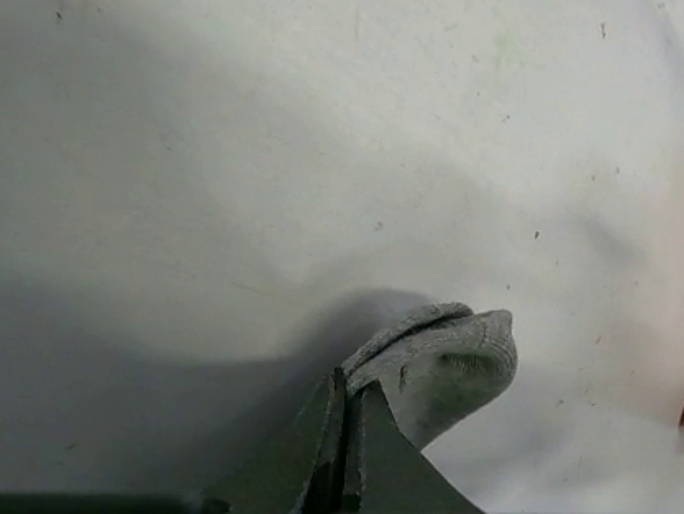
Less than 90 centimeters between the lens and pixel <668, 401>?
(A) No
(B) Yes
B
What is the direct line distance between pixel <668, 401> and pixel <261, 204>?
(A) 22.0 centimeters
(B) 11.9 centimeters
(C) 40.8 centimeters
(D) 75.5 centimeters
C
Depth estimate for pixel <104, 396>, please.
(A) 12.9 centimeters
(B) 27.2 centimeters
(C) 57.2 centimeters
(D) 6.1 centimeters
A
